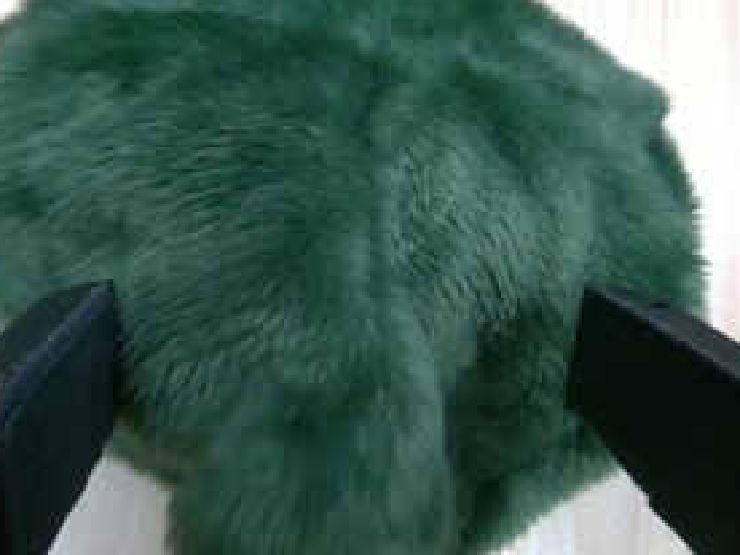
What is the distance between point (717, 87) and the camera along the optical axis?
0.194m

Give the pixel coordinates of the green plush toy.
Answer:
(317,237)

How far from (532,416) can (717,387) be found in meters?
0.035

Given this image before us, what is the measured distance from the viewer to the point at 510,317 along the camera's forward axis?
0.344 ft

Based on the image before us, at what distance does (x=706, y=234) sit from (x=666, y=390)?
0.115m

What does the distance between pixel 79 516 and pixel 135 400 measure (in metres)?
0.067

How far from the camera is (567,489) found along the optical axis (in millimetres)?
109

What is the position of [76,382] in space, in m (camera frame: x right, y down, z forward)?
(-0.041, 0.015, 0.077)

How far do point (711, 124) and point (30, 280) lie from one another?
0.194 m

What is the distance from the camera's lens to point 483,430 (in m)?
0.104

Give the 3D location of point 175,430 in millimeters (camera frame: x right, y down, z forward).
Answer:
(-31, 24, 88)

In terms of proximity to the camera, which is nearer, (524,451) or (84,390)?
(84,390)

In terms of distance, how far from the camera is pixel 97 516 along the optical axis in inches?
5.31

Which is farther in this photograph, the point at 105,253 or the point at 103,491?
the point at 103,491

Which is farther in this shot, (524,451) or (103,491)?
(103,491)

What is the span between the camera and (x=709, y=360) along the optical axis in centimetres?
7.7

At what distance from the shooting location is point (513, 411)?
10.6 centimetres

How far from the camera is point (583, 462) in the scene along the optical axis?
0.109 metres
